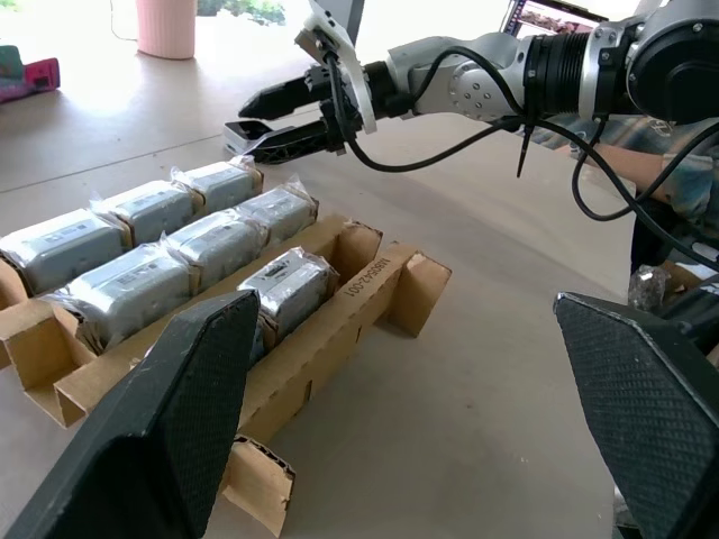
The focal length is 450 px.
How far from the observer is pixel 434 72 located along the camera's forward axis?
1.106ft

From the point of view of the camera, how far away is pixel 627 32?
28.8 cm

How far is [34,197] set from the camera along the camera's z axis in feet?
0.871

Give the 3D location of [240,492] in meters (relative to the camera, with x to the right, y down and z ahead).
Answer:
(-0.041, 0.076, 0.148)

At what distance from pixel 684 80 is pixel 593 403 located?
0.896 feet

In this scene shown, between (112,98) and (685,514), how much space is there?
478mm

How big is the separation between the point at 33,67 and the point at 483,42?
37.0cm

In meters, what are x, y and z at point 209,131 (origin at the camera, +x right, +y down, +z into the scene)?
(-0.136, -0.121, 0.389)

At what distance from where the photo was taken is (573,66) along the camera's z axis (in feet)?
1.001

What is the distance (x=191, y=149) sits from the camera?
0.356 metres

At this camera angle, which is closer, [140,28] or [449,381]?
[449,381]

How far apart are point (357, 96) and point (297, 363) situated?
0.223 metres

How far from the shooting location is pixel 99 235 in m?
0.190

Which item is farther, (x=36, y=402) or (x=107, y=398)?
(x=36, y=402)

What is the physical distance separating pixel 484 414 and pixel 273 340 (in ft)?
0.369

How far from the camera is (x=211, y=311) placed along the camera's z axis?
81 mm

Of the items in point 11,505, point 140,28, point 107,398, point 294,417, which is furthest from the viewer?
point 140,28

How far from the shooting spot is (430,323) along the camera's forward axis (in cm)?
26.1

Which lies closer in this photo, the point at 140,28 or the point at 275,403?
the point at 275,403

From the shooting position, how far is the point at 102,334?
0.157 m

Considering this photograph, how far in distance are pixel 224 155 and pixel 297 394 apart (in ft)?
0.807

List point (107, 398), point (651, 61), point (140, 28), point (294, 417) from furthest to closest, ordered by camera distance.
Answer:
point (140, 28)
point (651, 61)
point (294, 417)
point (107, 398)

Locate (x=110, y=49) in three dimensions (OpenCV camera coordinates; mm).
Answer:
(-287, -249, 495)
